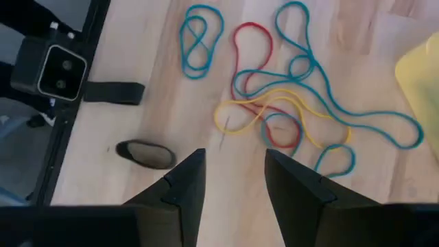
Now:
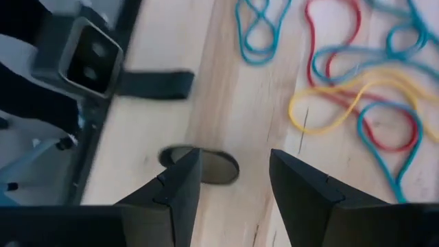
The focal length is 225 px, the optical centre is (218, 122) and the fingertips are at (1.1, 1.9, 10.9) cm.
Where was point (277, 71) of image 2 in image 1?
[209, 86]
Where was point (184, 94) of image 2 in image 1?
[136, 102]
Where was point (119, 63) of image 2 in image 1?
[86, 74]
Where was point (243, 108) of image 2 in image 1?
[182, 113]
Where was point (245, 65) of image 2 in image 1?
[186, 79]
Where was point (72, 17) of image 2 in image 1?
[43, 43]
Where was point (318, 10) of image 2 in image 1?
[243, 39]
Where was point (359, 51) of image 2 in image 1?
[269, 74]
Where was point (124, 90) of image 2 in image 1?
[89, 97]
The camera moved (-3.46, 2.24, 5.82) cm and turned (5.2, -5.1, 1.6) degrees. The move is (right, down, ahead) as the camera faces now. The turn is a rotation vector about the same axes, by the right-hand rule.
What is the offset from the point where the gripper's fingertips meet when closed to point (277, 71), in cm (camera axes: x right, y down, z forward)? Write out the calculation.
Match in image 1: (209, 86)
Lens distortion: small
With the camera's turn undone = (209, 86) rotated by (-5.2, 5.1, -1.6) degrees = (228, 107)
Parallax in x = 228 - 277 = -49 px
Pixels from centre = 228 - 218 = 10 px
Depth = (focal length * move right - pixels from centre * move ahead) / parallax = (225 * (-3.46) - 10 * 5.82) / (-49) = (-778.5 - 58.2) / (-49) = -836.7 / (-49) = 17.1 cm
Right of the camera = (x - centre x) * depth / focal length = (277 - 218) * 17.1 / 225 = 4.5 cm
Down from the camera = (y - centre y) * depth / focal length = (71 - 122) * 17.1 / 225 = -3.9 cm
Offset = (right, down, depth) - fingertips = (4.5, -3.9, 17.1) - (1.1, 1.9, 10.9) = (3.4, -5.8, 6.2) cm
Is that point where the fingertips would close? no
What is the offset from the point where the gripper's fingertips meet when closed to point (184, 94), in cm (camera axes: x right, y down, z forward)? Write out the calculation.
Match in image 1: (136, 102)
Lens distortion: small
With the camera's turn undone = (136, 102) rotated by (-5.2, 5.1, -1.6) degrees = (158, 125)
Parallax in y = 125 - 94 = 31 px
Pixels from centre = 125 - 122 = 3 px
Depth = (focal length * move down - pixels from centre * move ahead) / parallax = (225 * 2.24 - 3 * 5.82) / 31 = (504 - 17.46) / 31 = 486.54 / 31 = 15.7 cm
Right of the camera = (x - centre x) * depth / focal length = (184 - 218) * 15.7 / 225 = -2.4 cm
Down from the camera = (y - centre y) * depth / focal length = (94 - 122) * 15.7 / 225 = -2.0 cm
Offset = (right, down, depth) - fingertips = (-2.4, -2.0, 15.7) - (1.1, 1.9, 10.9) = (-3.5, -3.9, 4.8) cm
Is that point where the fingertips would close? no
